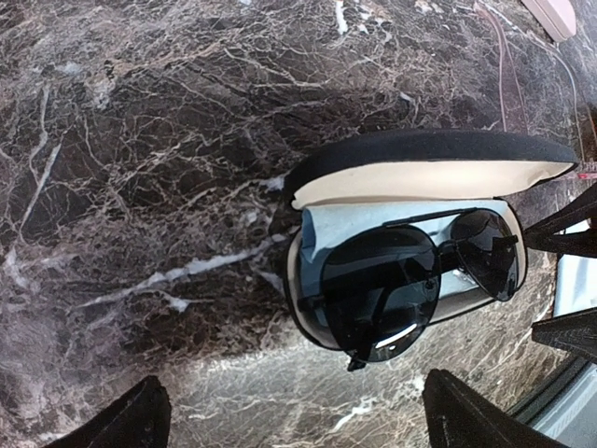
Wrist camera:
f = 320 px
Depth reading at the open black case at pixel (429, 149)? -> 9 cm
quick q: the surface at (137, 72) farther from cam than the surface at (467, 137)? Yes or no? -> Yes
The black sunglasses at pixel (411, 280) — depth? -> 13 cm
Depth reading at the surface at (391, 298)? -> 12 cm
